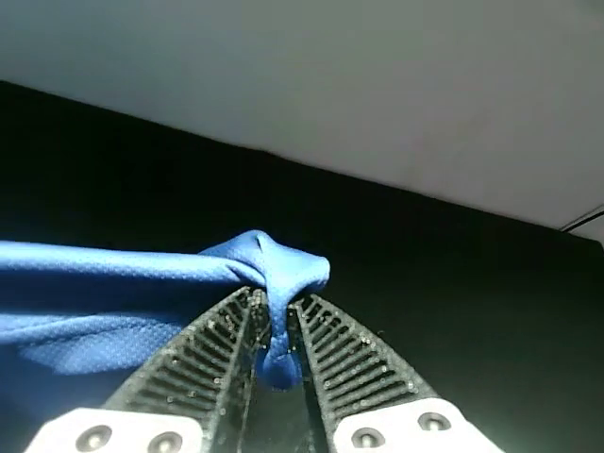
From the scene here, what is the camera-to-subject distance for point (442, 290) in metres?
0.40

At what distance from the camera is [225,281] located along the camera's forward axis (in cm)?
13.7

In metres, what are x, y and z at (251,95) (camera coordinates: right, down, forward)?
(-0.040, -0.107, 0.367)

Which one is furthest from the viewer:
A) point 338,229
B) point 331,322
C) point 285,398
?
point 338,229

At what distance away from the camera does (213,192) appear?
385 mm

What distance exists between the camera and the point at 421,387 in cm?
8.7

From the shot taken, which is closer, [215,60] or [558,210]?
[215,60]

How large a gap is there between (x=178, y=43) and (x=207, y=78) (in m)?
0.04

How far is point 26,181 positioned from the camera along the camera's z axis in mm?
337

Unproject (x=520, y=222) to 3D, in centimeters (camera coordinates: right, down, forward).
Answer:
(24.9, 0.1, 48.2)

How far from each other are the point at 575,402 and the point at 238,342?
394 mm

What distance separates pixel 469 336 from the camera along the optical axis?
0.38 metres

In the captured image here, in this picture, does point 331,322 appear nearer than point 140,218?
Yes

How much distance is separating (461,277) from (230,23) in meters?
0.30

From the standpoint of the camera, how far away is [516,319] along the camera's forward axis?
40.7 centimetres

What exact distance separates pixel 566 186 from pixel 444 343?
21.6 cm

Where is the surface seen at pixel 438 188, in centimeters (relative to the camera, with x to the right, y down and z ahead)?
(14.9, -3.5, 45.8)

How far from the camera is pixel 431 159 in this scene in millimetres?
420

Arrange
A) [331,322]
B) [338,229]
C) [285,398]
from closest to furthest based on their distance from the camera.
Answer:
[331,322]
[285,398]
[338,229]

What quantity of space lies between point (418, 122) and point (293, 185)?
12.8 centimetres

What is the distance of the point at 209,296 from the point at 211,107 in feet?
0.91

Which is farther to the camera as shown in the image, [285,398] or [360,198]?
[360,198]

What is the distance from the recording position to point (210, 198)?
0.38 metres
